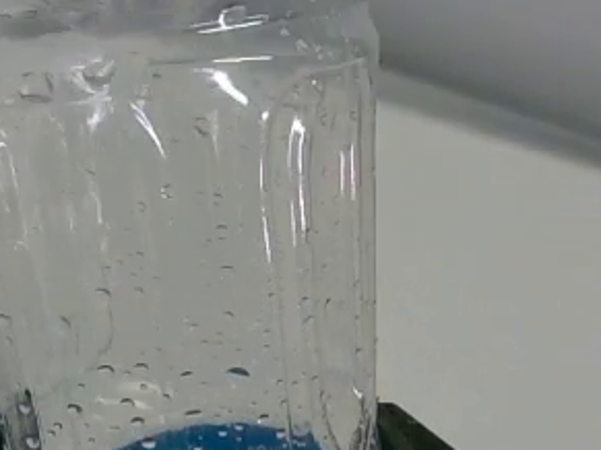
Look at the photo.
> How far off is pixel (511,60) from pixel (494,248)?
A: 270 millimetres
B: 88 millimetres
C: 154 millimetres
C: 154 millimetres
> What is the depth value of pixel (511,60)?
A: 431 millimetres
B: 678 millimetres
B: 678 millimetres
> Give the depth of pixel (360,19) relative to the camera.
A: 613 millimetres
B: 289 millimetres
A: 613 millimetres
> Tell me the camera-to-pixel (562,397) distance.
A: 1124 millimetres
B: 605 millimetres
B: 605 millimetres
